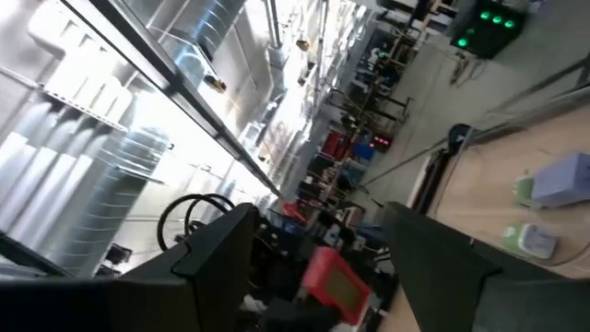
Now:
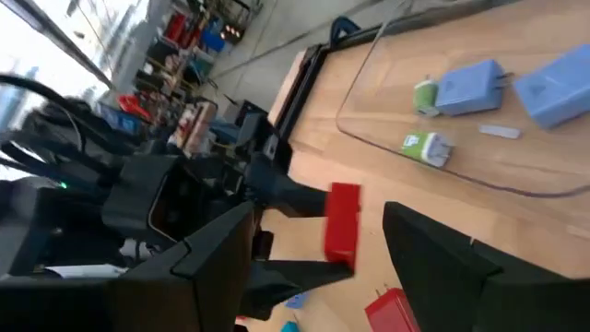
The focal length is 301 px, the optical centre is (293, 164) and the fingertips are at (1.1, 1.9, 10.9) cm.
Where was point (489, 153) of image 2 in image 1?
out of view
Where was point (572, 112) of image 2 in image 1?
out of view
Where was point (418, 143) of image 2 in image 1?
[514, 234]
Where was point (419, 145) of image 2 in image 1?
[516, 235]
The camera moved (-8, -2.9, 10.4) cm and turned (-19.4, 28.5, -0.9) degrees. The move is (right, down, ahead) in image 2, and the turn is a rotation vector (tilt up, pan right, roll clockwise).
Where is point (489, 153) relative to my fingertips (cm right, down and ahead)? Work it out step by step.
In image 1: out of view, so can't triangulate
Estimated depth ≈ 29.8 cm
Right of the camera ≈ 19.6 cm
Down from the camera ≈ -1.1 cm
From the fingertips = (right, down, depth) - fingertips = (19.6, -1.1, 29.8) - (1.1, 1.9, 10.9) = (18.5, -3.0, 18.9) cm
Would the fingertips close on that exact spot? no
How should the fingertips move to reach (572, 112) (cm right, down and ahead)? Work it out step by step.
In image 1: out of view, so can't triangulate
Estimated depth ≈ 24.3 cm
Right of the camera ≈ 22.8 cm
Down from the camera ≈ -4.2 cm
From the fingertips = (right, down, depth) - fingertips = (22.8, -4.2, 24.3) - (1.1, 1.9, 10.9) = (21.7, -6.1, 13.4) cm
Would the fingertips close on that exact spot? no
